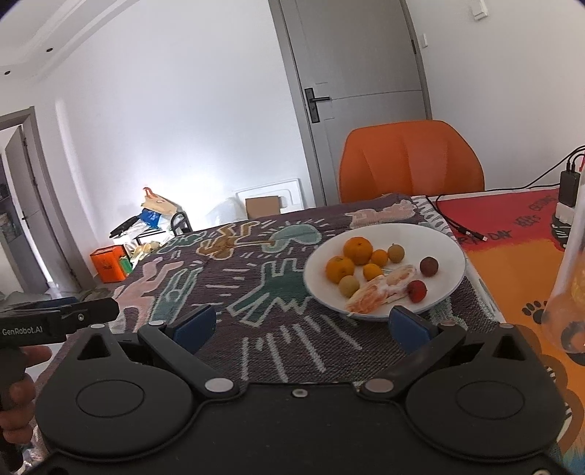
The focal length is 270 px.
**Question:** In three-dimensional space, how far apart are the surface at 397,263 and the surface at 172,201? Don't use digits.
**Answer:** Two hundred four centimetres.

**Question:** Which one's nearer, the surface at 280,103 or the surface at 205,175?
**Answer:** The surface at 280,103.

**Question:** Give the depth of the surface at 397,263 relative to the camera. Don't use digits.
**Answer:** Thirty-eight centimetres.

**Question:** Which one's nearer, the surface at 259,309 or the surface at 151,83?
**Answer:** The surface at 259,309.

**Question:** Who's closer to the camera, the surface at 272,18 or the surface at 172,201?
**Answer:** The surface at 272,18.

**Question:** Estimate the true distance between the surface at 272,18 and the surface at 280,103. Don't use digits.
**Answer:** Sixty-three centimetres.

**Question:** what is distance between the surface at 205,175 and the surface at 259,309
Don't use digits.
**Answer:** One hundred seventy-six centimetres.

